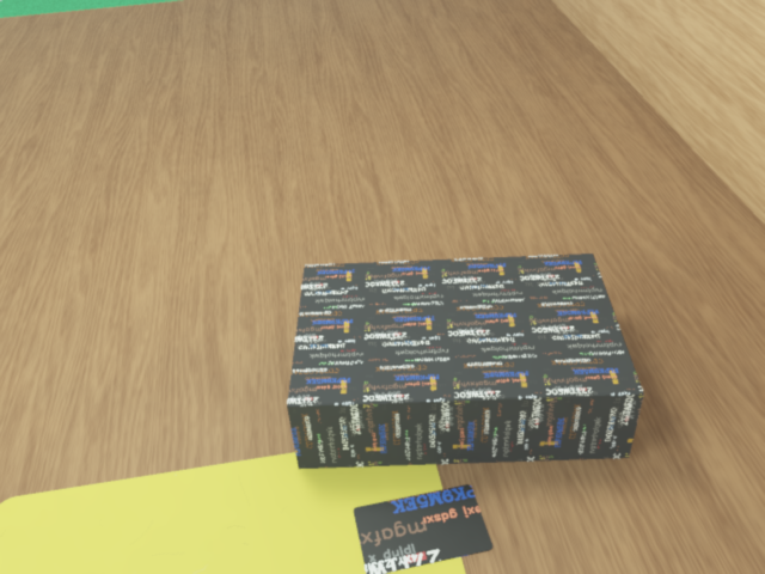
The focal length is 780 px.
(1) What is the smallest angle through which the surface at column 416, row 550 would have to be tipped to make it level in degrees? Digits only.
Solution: 0
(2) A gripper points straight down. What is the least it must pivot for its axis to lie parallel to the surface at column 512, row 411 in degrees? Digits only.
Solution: 0
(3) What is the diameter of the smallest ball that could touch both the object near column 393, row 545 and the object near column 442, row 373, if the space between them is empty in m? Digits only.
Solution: 0.019
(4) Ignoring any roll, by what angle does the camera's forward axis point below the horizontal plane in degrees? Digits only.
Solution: 39
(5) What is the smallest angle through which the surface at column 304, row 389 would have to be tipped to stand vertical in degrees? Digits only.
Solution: 90
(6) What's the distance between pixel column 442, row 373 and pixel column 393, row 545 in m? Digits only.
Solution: 0.120
